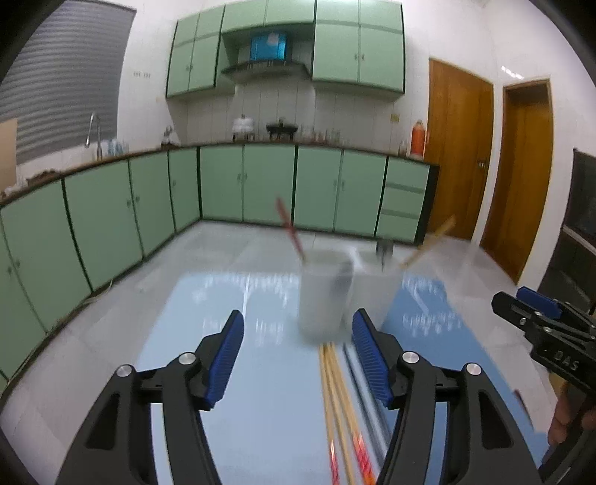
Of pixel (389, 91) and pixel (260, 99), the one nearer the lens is pixel (389, 91).
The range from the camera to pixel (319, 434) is 0.20 m.
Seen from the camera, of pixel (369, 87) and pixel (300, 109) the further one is pixel (300, 109).
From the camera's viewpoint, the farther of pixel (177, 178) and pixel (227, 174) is pixel (227, 174).
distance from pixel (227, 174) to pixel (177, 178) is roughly 0.46 m
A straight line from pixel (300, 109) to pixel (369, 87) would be 0.79 m long.
